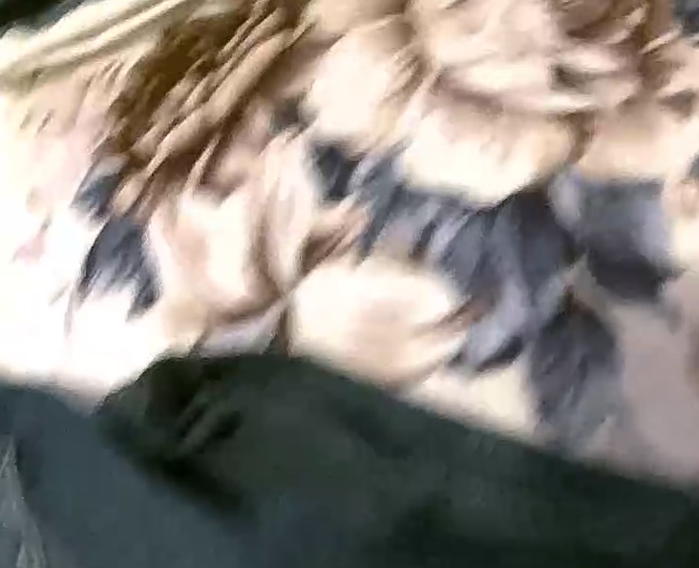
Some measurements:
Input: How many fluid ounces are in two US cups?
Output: 16 fluid ounces
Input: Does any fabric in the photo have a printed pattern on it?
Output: Yes, the light fabric has a printed pattern.
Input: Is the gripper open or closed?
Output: I can't tell, because no gripper fingers are clearly visible in the photo.
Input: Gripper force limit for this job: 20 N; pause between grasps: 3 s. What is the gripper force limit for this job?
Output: 20 N
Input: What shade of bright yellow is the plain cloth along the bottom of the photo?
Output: It's dark greenish-grey, not yellow.
Input: Give the 3D distance separating point [177, 240] and point [360, 373]. Give it in m. Round it.
Output: 0.14
Input: how far apart point [84, 54] and the floral bedspread seen at [500, 108]
Give it in m. Round it.
Output: 0.34
Input: What distance is point [92, 429] from the camera at, in m? Round it.
Output: 0.30
Input: What's the camera's distance to the floral bedspread seen at [500, 108], in m? Round it.
Output: 0.30
